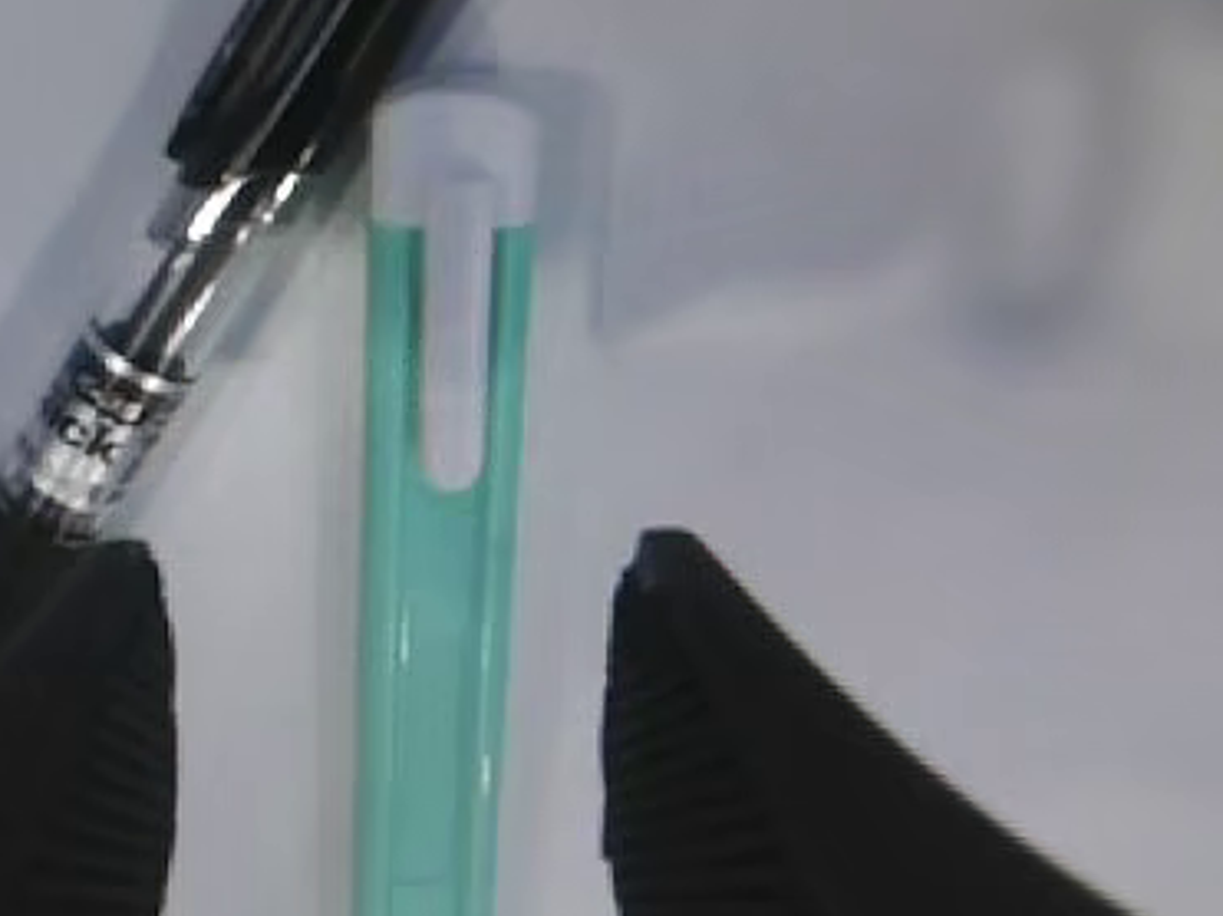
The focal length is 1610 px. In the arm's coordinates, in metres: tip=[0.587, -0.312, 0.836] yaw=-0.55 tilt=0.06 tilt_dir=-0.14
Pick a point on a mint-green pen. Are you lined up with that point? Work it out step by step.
Mint-green pen: pixel (453, 149)
Spot straight below the gripper: (355, 385)
Gap right in the picture ≈ 0.008 m
Gap up in the picture ≈ 0.023 m
Picture right, in the arm's axes = (cos(yaw), sin(yaw)) = (cos(-0.55), sin(-0.55)) = (0.853, -0.523)
Picture up, in the arm's axes = (-sin(yaw), cos(yaw)) = (0.523, 0.853)
Move = gap right * picture right + gap up * picture up = 0.008 * (0.853, -0.523) + 0.023 * (0.523, 0.853) = (0.019, 0.015) m
New position = tip + move = (0.587, -0.312) + (0.019, 0.015) = (0.606, -0.297) m
Distance to move = sqrt(0.019^2 + 0.015^2) = 0.024 m
Lined up (within 0.02 m)? 0.024 >= 0.02, so no
